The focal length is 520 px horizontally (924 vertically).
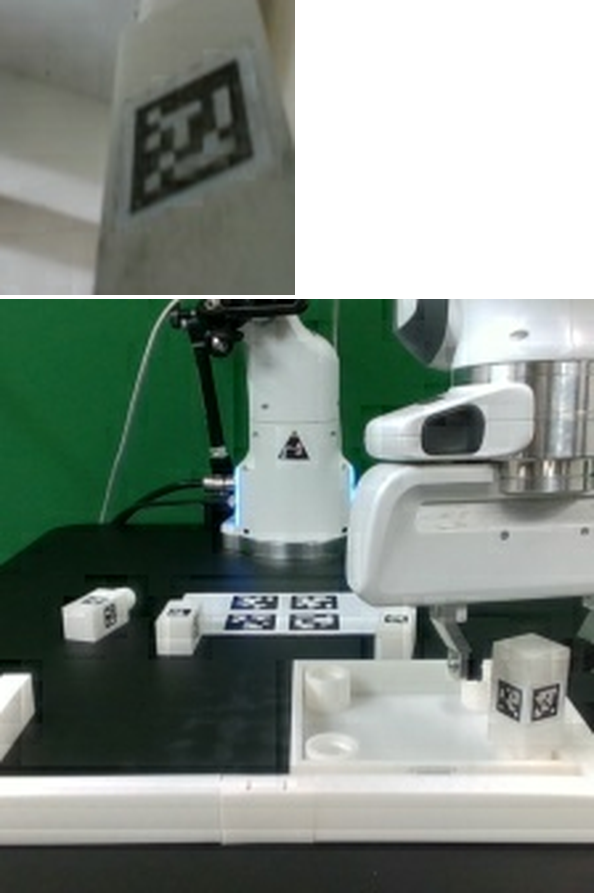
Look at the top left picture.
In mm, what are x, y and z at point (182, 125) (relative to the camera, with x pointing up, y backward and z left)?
(2, -85, -6)

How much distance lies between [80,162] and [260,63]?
0.191 ft

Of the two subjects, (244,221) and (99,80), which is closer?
(244,221)

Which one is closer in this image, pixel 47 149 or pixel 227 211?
pixel 227 211

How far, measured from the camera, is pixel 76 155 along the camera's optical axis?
13.4 cm

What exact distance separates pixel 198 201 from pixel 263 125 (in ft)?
0.04

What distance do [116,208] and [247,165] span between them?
2.0 cm

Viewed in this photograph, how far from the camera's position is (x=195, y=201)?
0.07 meters

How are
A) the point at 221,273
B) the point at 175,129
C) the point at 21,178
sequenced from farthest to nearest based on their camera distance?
the point at 21,178
the point at 175,129
the point at 221,273

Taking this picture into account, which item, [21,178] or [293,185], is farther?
[21,178]

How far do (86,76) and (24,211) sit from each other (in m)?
0.03

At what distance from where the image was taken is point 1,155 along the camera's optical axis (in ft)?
0.42

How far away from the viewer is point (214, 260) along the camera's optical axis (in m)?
0.07

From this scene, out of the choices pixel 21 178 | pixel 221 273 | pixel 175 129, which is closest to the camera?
pixel 221 273

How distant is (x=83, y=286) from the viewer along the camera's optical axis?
137 millimetres

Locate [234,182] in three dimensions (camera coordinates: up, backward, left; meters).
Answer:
(-0.003, -0.072, -0.012)

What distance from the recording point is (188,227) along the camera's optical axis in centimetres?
7.0

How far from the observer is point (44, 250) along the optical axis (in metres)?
0.13

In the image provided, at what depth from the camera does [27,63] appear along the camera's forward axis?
0.15 meters

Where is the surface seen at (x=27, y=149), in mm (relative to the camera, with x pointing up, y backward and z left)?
(0, -131, 30)

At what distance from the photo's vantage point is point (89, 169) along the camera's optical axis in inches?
5.18
